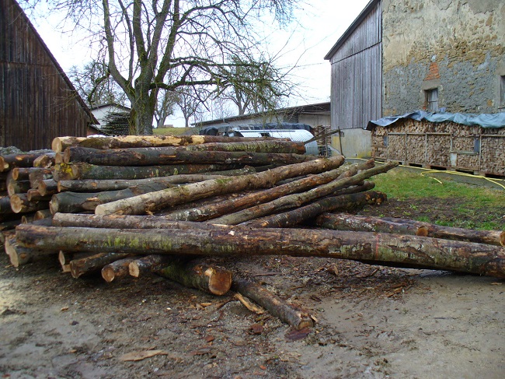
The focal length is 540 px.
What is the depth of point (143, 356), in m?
3.675
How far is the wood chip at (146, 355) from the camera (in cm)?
369.0
